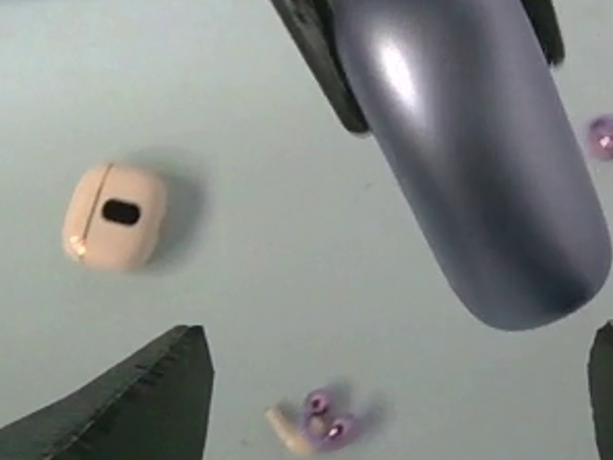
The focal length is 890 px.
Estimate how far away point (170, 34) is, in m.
0.484
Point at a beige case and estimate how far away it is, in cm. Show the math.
Pixel: (112, 212)
Endpoints: (102, 267), (127, 167)
Apparent span = √((127 - 102)² + (267 - 167)²) = 103 px
True span ≈ 5.1 cm
Distance from the camera = focal length × true span / apparent span = 890 × 5.1 / 103 = 44.1 cm
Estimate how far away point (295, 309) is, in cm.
44.2
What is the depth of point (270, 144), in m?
0.467
